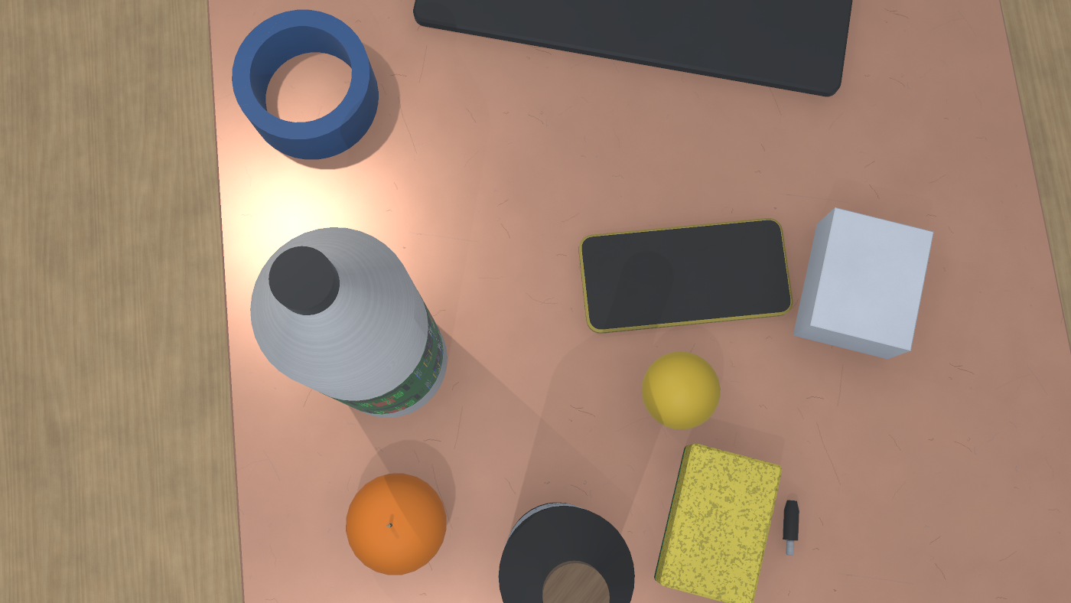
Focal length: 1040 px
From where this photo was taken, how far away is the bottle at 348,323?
About 51.5 cm.
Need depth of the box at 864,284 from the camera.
About 74.8 cm.
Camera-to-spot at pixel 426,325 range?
About 62.5 cm.
